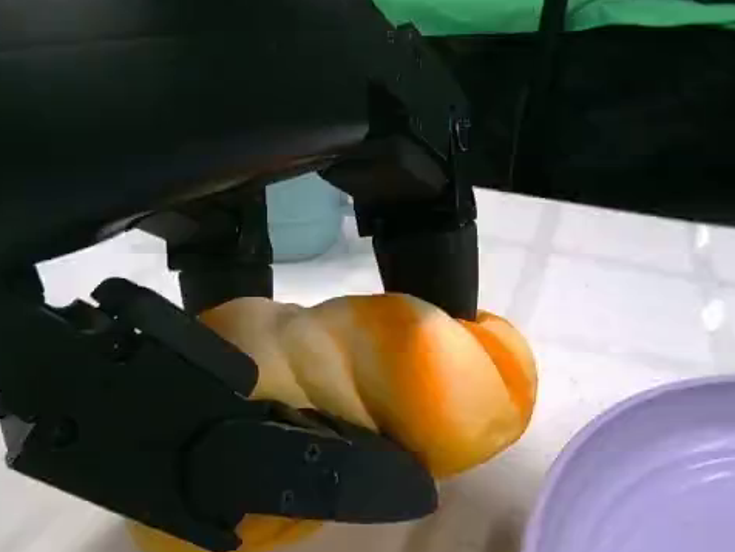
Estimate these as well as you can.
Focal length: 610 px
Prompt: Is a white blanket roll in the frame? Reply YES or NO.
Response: NO

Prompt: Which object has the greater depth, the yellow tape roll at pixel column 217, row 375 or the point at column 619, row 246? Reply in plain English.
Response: I'd need a view that shows the yellow tape roll, and this one doesn't.

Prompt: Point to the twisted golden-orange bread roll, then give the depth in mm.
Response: column 396, row 381, 126 mm

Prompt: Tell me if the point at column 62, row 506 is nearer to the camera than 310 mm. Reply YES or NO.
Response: YES

